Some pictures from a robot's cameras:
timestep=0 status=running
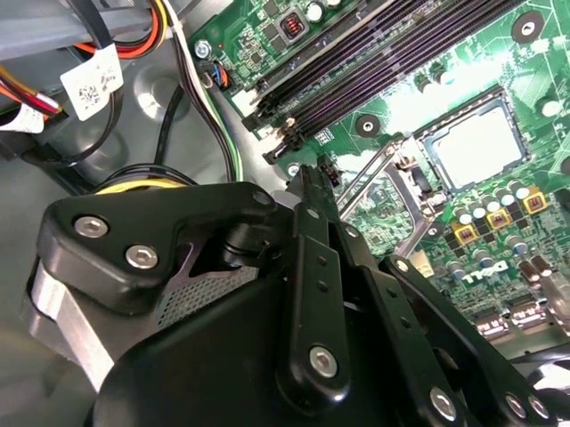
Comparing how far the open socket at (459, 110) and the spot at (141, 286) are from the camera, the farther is the open socket at (459, 110).
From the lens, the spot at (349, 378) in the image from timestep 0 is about six centimetres away.
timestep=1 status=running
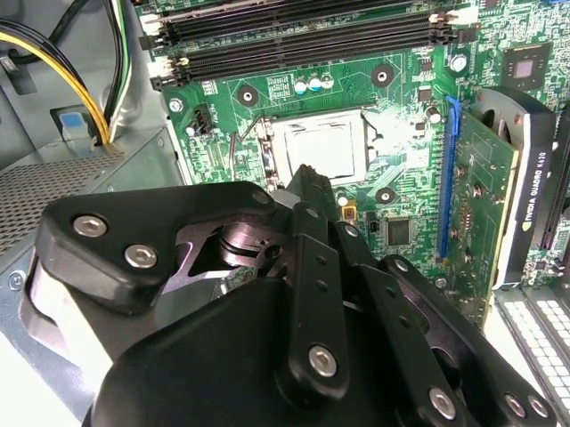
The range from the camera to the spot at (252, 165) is twenty-three centimetres.
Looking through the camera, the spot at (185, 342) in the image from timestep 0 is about six centimetres away.
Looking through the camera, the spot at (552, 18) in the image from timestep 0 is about fourteen centimetres away.
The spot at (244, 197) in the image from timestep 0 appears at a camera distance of eleven centimetres.
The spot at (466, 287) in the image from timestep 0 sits twenty-two centimetres from the camera.
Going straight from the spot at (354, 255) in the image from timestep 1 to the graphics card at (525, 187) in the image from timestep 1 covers eight centimetres.
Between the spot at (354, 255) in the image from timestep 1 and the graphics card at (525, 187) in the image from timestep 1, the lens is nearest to the spot at (354, 255) in the image from timestep 1.
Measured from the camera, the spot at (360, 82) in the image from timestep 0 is sixteen centimetres away.
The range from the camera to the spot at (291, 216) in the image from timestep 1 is twelve centimetres.
